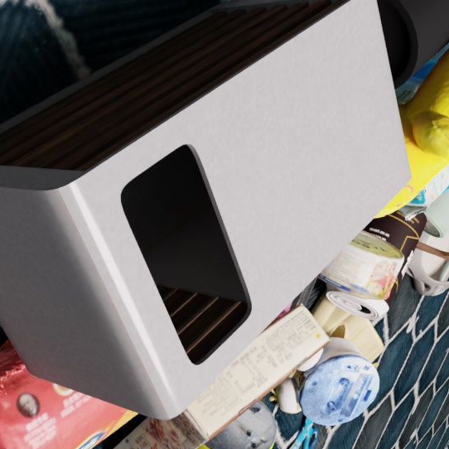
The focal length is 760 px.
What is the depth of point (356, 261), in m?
0.690
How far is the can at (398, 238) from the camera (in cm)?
81.1
